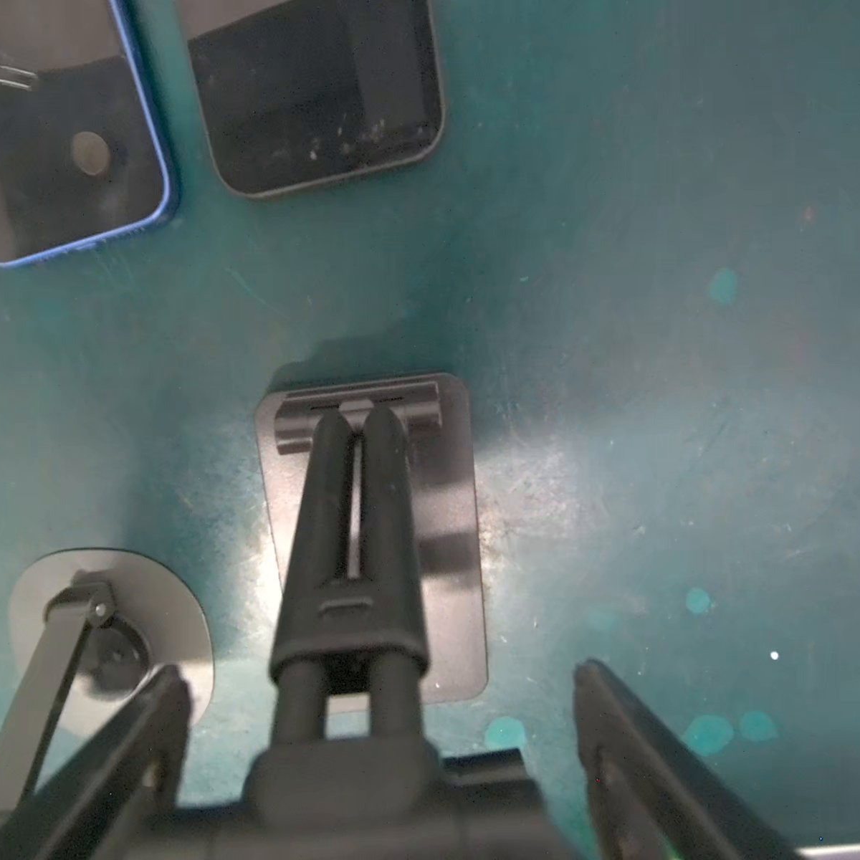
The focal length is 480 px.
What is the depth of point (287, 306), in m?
0.161
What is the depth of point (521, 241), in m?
0.153
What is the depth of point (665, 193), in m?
0.148
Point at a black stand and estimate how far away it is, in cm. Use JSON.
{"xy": [332, 658], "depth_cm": 7.6}
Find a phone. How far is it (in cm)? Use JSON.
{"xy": [318, 76], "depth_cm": 14.3}
